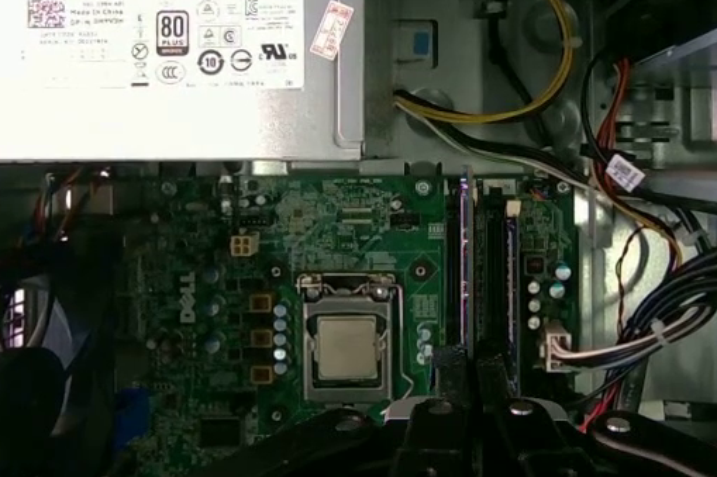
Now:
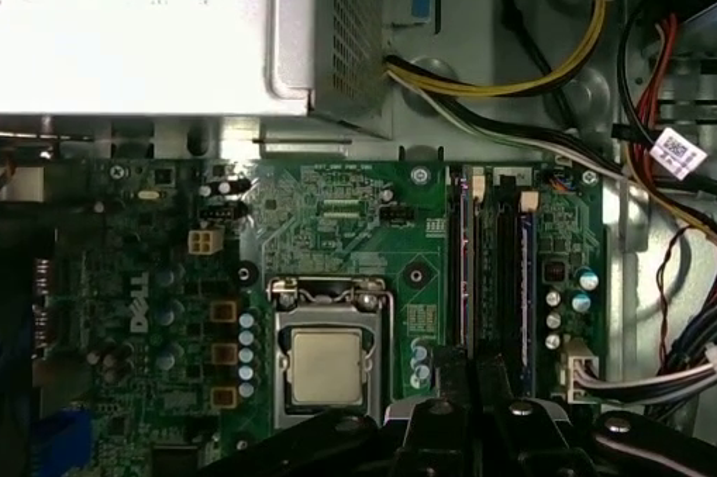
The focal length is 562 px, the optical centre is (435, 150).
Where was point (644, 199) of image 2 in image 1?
[608, 204]
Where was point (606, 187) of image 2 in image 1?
[577, 195]
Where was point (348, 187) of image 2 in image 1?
[363, 198]
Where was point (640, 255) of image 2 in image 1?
[606, 250]
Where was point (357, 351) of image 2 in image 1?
[372, 333]
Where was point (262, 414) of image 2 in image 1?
[293, 388]
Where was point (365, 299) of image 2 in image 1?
[378, 290]
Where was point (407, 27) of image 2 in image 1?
[410, 62]
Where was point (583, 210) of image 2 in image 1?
[558, 214]
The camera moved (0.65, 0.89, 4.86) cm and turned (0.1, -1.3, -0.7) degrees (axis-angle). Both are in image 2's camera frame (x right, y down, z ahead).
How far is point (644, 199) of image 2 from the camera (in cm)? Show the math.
Same point in image 1: (608, 204)
Lens distortion: small
Corrected for the turn = (608, 204) rotated by (-0.1, 1.3, 0.7) degrees = (621, 208)
Disparity in x = 621 - 644 = -23 px
Pixels from centre = 621 - 435 = 186 px
Depth = (focal length * move right - pixels from centre * move ahead) / disparity = (562 * 0.65 - 186 * 4.86) / (-23) = (365.3 - 903.96) / (-23) = -538.66 / (-23) = 23.4 cm
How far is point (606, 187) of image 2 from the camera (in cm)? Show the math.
Same point in image 1: (577, 195)
Lens distortion: small
Corrected for the turn = (577, 195) rotated by (-0.1, 1.3, 0.7) degrees = (590, 198)
Disparity in x = 590 - 606 = -16 px
Pixels from centre = 590 - 435 = 155 px
Depth = (focal length * move right - pixels from centre * move ahead) / disparity = (562 * 0.65 - 155 * 4.86) / (-16) = (365.3 - 753.3) / (-16) = -388 / (-16) = 24.2 cm
